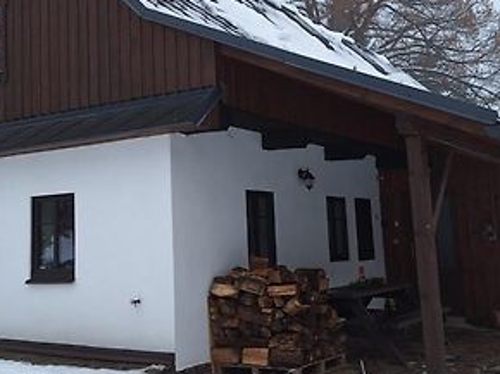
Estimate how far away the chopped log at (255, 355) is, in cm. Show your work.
Edge pixels: (241, 356), (269, 356)
Actual size ≈ 30.5 cm
Apparent size = 269 − 241 = 28 px
Focal length ≈ 750 px
Distance = focal length × actual size / apparent size = 750 × 30.5 / 28 = 817.0 cm
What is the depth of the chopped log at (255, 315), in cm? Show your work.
Edge pixels: (238, 313), (272, 318)
Actual size ≈ 38.6 cm
Apparent size = √((272 − 238)² + (318 − 313)²) = 34 px
Distance = focal length × actual size / apparent size = 750 × 38.6 / 34 = 851.5 cm
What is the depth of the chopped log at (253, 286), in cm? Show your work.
Edge pixels: (238, 285), (265, 285)
Actual size ≈ 30.0 cm
Apparent size = 265 − 238 = 27 px
Distance = focal length × actual size / apparent size = 750 × 30.0 / 27 = 833.3 cm
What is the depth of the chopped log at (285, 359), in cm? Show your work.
Edge pixels: (269, 357), (304, 359)
Actual size ≈ 38.5 cm
Apparent size = √((304 − 269)² + (359 − 357)²) = 35 px
Distance = focal length × actual size / apparent size = 750 × 38.5 / 35 = 825.0 cm
